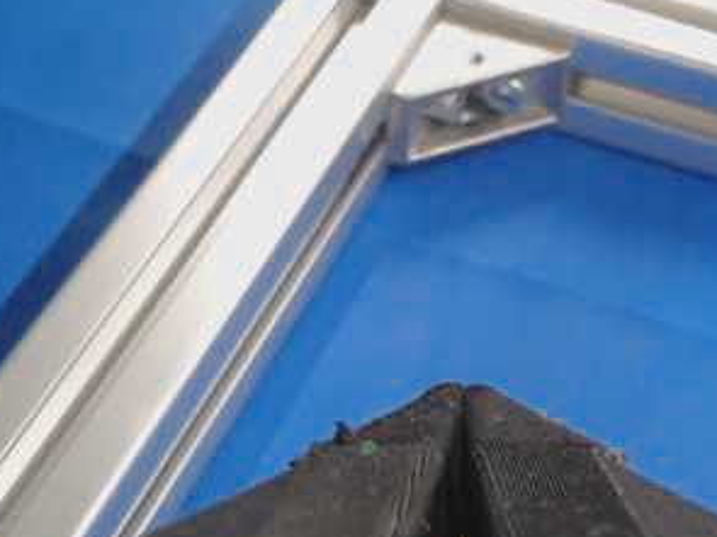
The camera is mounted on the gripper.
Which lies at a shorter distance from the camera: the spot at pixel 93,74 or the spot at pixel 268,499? The spot at pixel 268,499.
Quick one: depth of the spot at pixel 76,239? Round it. 28 cm.
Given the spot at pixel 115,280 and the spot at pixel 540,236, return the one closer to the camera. The spot at pixel 115,280.
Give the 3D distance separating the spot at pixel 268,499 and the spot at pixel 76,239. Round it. 18 cm.
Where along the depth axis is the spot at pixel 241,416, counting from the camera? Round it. 25 cm.
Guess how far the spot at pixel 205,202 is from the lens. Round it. 26 cm.
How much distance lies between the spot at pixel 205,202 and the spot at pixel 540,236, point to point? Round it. 6 cm.
